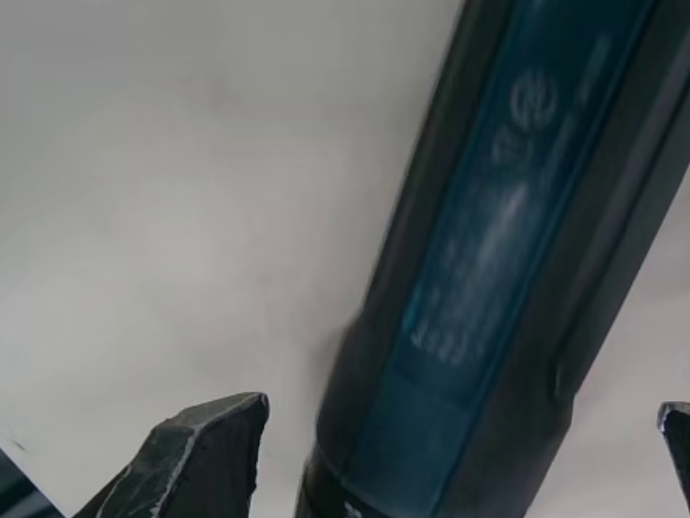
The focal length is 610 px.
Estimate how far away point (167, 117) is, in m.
0.098
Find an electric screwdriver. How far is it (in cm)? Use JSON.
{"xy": [580, 84], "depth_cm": 6.9}
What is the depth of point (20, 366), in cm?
11.9
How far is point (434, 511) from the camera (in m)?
0.091
